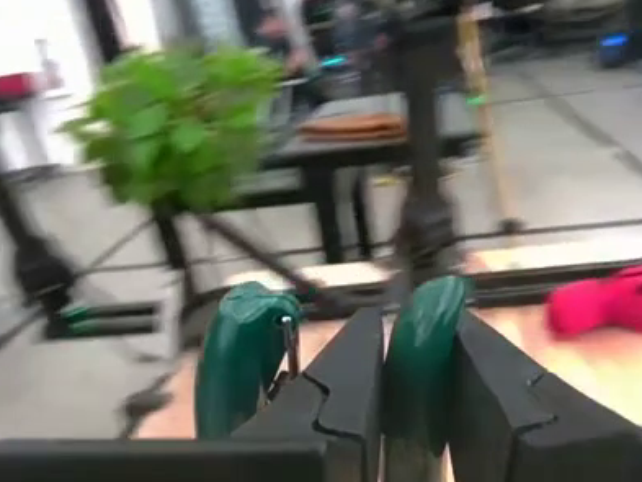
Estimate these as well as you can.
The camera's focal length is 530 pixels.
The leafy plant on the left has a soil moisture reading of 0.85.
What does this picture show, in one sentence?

It shows a blurry indoor workspace seen from behind a dark gripper, with a green plant, a dark table and a light wooden work surface.

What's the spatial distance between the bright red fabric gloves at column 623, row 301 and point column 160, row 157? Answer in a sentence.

Point column 160, row 157 lies at a distance from the bright red fabric gloves at column 623, row 301 of about 56.4 cm.

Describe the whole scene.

A dark gripper is in the foreground, with a tool with two dark green handles at its fingers, above a light wooden surface. A leafy green plant is on the left and a bright pinkish-red item is on the right. The blurry background shows a dark table with something brown on it and a grey floor.

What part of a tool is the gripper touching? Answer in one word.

Handle

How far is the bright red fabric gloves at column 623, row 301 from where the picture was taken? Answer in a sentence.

The distance from the camera to the bright red fabric gloves at column 623, row 301 is 63.5 cm.

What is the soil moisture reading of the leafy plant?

It is 0.85.

